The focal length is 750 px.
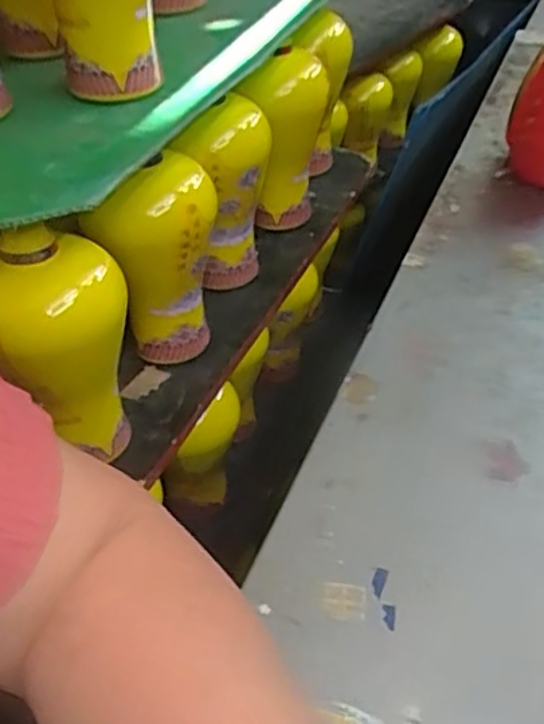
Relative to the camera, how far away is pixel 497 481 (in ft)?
1.56

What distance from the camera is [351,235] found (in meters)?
1.42

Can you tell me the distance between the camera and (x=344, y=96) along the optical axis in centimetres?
114.1

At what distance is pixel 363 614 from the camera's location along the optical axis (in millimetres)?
399

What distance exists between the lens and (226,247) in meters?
0.71

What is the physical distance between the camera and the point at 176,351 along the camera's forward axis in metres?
0.66

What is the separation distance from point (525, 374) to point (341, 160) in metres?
0.46

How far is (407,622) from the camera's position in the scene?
395 mm

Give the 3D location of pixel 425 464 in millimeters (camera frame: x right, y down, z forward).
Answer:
(100, 67, 485)

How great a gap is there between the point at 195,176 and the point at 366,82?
2.038 ft

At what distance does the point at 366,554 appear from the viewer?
0.43m

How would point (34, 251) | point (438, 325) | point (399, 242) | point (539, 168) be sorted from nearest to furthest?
point (34, 251) < point (438, 325) < point (539, 168) < point (399, 242)

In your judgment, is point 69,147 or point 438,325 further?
point 438,325

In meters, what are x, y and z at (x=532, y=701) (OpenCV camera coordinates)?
(0.132, 0.172, 0.366)

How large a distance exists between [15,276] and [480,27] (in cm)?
90.0

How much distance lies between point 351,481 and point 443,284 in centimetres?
23.1

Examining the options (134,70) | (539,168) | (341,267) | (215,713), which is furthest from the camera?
(341,267)

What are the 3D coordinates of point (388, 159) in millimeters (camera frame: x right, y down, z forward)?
(202, -346, 1321)

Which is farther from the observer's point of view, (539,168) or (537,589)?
(539,168)

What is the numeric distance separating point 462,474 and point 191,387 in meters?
0.26

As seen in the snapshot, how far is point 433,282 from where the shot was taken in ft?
2.06

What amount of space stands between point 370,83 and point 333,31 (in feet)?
1.29

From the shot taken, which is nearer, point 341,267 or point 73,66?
point 73,66
